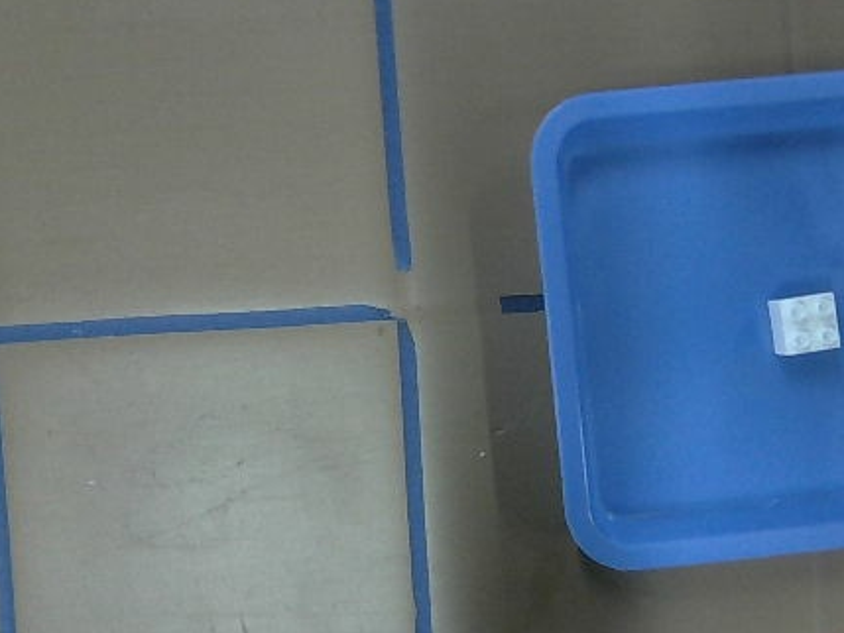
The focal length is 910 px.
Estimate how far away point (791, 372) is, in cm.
54.7
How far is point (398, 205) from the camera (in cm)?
53.4
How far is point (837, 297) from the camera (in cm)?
54.6
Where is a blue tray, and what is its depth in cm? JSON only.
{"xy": [699, 203], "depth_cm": 54.0}
